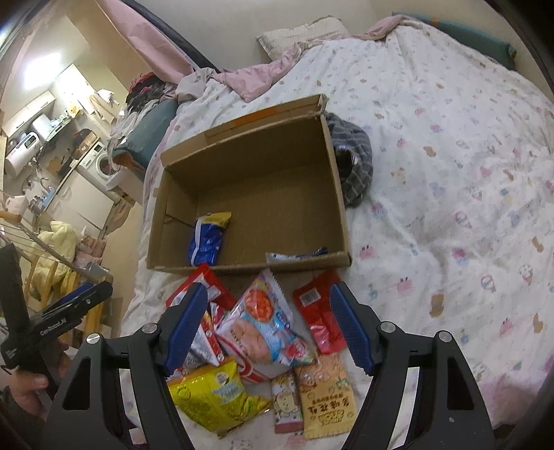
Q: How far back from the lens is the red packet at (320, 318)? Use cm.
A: Approximately 23.3 cm.
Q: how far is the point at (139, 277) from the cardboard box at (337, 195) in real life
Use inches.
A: 19.2 in or so.
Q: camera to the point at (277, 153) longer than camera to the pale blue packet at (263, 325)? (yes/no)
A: Yes
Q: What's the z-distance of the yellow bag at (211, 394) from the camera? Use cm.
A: Its depth is about 16.0 cm.
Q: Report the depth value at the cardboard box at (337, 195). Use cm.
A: It's about 20.5 cm away.
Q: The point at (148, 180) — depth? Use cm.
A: Looks like 55.2 cm.
